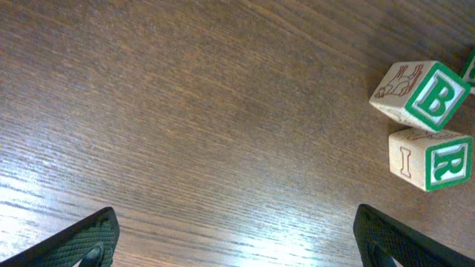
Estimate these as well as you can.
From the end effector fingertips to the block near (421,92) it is 0.12 meters.
